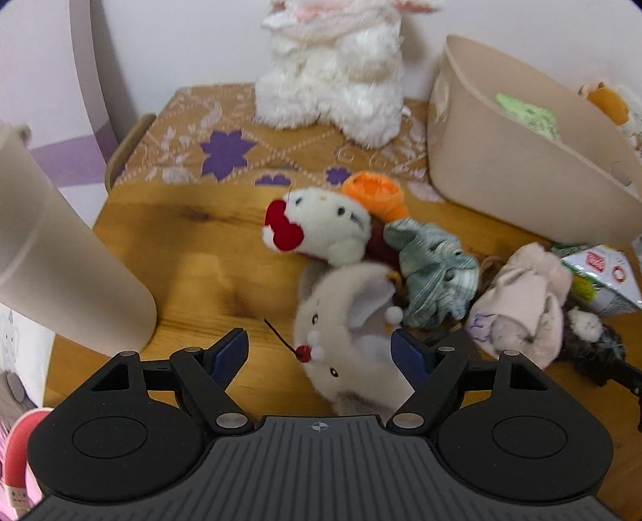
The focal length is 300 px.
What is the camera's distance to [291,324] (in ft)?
0.701

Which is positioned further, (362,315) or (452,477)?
(362,315)

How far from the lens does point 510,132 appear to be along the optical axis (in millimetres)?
158

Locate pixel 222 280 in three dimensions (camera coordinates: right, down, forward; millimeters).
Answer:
(-71, 12, 226)

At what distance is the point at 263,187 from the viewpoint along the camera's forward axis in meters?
0.271

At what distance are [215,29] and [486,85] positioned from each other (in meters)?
0.359

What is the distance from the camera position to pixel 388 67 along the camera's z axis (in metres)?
0.220

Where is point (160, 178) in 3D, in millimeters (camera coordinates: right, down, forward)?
(-159, -91, 274)

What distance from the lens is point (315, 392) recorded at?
0.631 ft

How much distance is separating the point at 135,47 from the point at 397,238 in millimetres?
452

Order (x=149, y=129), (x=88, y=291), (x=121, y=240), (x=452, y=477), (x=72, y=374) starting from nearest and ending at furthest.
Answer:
(x=452, y=477) < (x=88, y=291) < (x=72, y=374) < (x=121, y=240) < (x=149, y=129)

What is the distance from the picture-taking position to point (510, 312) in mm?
161

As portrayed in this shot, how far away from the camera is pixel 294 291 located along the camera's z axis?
22.6 cm

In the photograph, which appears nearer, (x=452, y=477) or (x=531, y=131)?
(x=452, y=477)

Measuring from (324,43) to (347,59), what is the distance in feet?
0.084

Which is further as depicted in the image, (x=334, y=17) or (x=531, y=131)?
(x=334, y=17)

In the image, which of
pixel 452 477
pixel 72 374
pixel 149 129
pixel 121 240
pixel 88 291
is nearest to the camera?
pixel 452 477

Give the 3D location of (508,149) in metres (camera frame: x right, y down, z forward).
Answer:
(0.141, -0.084, 0.171)

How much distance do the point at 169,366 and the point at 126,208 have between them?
235mm

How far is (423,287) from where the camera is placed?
18.6 centimetres

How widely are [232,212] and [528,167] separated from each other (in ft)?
0.819

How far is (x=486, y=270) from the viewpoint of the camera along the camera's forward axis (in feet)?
0.762

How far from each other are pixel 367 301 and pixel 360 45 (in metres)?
0.218
